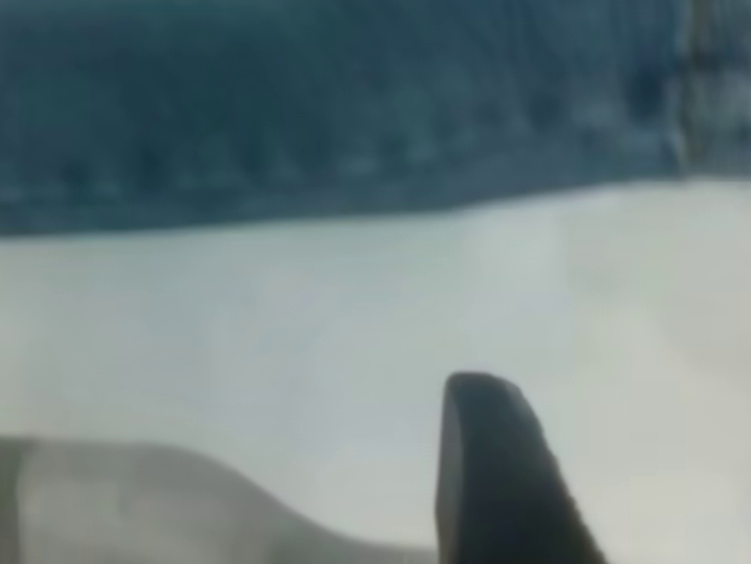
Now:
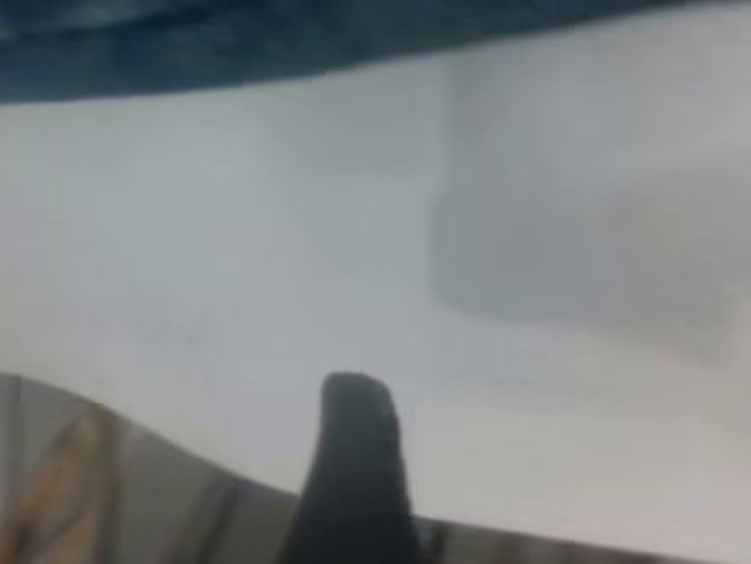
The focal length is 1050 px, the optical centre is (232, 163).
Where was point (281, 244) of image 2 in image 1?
[392, 337]
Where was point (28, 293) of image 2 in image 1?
[204, 379]
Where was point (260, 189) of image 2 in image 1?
[387, 299]
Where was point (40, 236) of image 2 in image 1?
[230, 333]
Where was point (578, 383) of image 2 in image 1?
[562, 434]
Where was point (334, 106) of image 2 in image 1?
[443, 246]
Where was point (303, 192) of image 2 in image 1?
[414, 301]
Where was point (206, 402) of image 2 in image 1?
[311, 469]
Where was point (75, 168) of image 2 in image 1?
[271, 283]
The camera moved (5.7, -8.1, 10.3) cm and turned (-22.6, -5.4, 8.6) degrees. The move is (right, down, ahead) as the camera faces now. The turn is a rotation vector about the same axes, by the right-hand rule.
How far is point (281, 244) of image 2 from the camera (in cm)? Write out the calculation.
Same point in image 1: (392, 337)
Lens distortion: small
With the camera's turn undone = (392, 337) rotated by (22.6, 5.4, -8.6) degrees = (493, -118)
Shift in y = -118 − 244 = -362 px
Pixels from centre = -118 − 163 = -281 px
Depth = (focal length × move down − pixels from centre × move ahead) / shift = (1050 × (-8.1) − (-281) × 10.3) / (-362) = (-8505 − (-2894.3)) / (-362) = -5610.7 / (-362) = 15.5 cm
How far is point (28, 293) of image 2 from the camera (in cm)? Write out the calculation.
Same point in image 1: (204, 379)
Lens distortion: small
With the camera's turn undone = (204, 379) rotated by (22.6, 5.4, -8.6) degrees = (305, -45)
Shift in y = -45 − 293 = -338 px
Pixels from centre = -45 − 163 = -208 px
Depth = (focal length × move down − pixels from centre × move ahead) / shift = (1050 × (-8.1) − (-208) × 10.3) / (-338) = (-8505 − (-2142.4)) / (-338) = -6362.6 / (-338) = 18.8 cm
